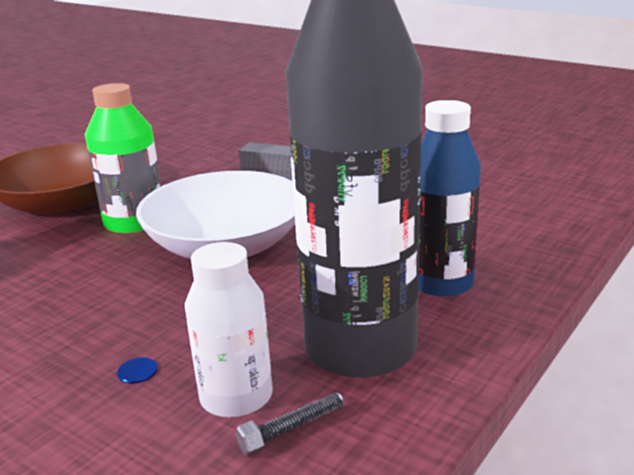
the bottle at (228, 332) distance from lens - 400 mm
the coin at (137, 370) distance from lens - 469 mm
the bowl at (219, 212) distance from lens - 660 mm
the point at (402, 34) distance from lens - 379 mm
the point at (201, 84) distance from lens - 1089 mm
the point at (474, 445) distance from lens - 399 mm
